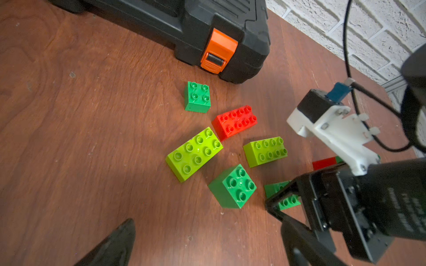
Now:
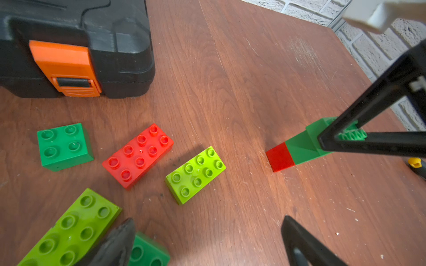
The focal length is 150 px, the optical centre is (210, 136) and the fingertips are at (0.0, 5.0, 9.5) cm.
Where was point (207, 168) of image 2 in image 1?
[277, 149]
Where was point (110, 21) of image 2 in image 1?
[257, 31]
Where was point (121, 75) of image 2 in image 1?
[244, 65]
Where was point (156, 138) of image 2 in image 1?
[248, 115]
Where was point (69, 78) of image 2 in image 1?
[215, 56]
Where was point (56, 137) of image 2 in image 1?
[196, 89]
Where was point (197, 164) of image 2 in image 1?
[271, 144]
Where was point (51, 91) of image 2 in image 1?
[197, 60]
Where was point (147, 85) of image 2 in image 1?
[248, 78]
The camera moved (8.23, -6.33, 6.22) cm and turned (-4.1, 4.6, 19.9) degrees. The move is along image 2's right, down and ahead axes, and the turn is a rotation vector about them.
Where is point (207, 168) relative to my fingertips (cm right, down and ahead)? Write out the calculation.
In image 1: (277, 149)
Lens distortion: small
Without the rotation = (277, 149) rotated by (4.1, -4.6, -19.9) degrees = (262, 117)
Parallax in x = 262 - 207 = 55 px
Pixels from centre = 262 - 210 = 52 px
Depth = (focal length * move right - pixels from centre * move ahead) / parallax = (150 * 8.23 - 52 * 6.22) / 55 = (1234.5 - 323.44) / 55 = 911.06 / 55 = 16.6 cm
Right of the camera ≈ -0.3 cm
Down from the camera ≈ 3.2 cm
Offset = (right, down, depth) - fingertips = (-0.3, 3.2, 16.6) - (0.0, 5.0, 9.5) = (-0.3, -1.8, 7.1) cm
Between the fingers? no
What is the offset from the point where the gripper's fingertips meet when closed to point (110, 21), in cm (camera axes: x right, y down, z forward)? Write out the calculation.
In image 1: (257, 31)
Lens distortion: small
Without the rotation = (257, 31) rotated by (4.1, -4.6, -19.9) degrees = (205, 7)
Parallax in x = 205 - 110 = 95 px
Pixels from centre = 205 - 210 = -5 px
Depth = (focal length * move right - pixels from centre * move ahead) / parallax = (150 * 8.23 - (-5) * 6.22) / 95 = (1234.5 - (-31.1)) / 95 = 1265.6 / 95 = 13.3 cm
Right of the camera ≈ -8.8 cm
Down from the camera ≈ -9.6 cm
Offset = (right, down, depth) - fingertips = (-8.8, -9.6, 13.3) - (0.0, 5.0, 9.5) = (-8.8, -14.6, 3.8) cm
Between the fingers? no
